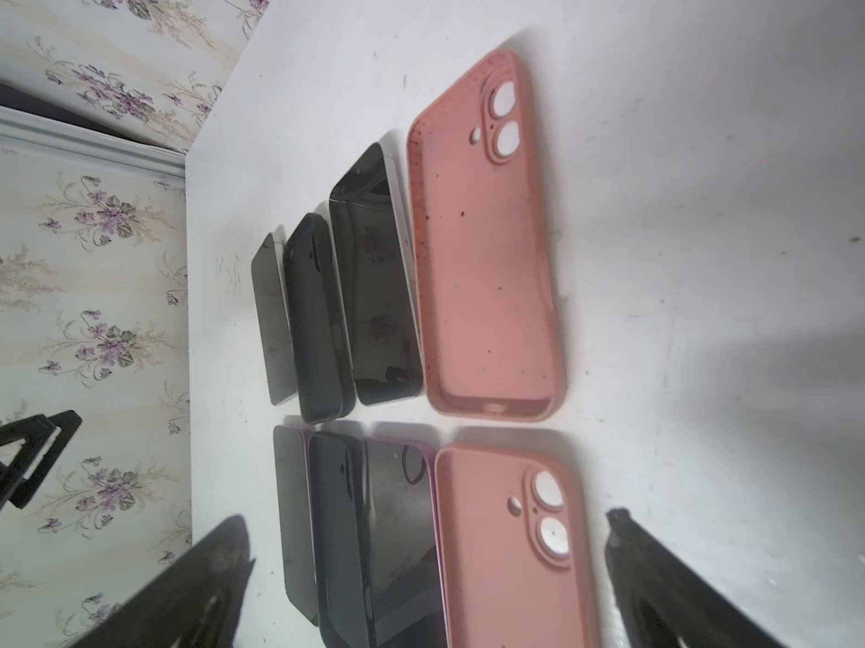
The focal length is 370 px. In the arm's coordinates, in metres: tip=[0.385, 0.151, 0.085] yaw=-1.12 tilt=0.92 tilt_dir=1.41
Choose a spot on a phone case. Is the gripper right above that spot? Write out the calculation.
Phone case: pixel (495, 375)
Where the gripper would land: (562, 464)
Error right in the image ≈ -0.035 m
Error up in the image ≈ 0.030 m
Image right, in the arm's axes = (cos(yaw), sin(yaw)) = (cos(-1.12), sin(-1.12)) = (0.436, -0.900)
Image up, in the arm's axes = (-sin(yaw), cos(yaw)) = (0.900, 0.436)
Move = error right * image right + error up * image up = -0.035 * (0.436, -0.900) + 0.030 * (0.900, 0.436) = (0.012, 0.045) m
New position = tip + move = (0.385, 0.151) + (0.012, 0.045) = (0.397, 0.196) m
Distance to move = sqrt(0.012^2 + 0.045^2) = 0.047 m
Lined up (within 0.02 m)? 0.047 >= 0.02, so no
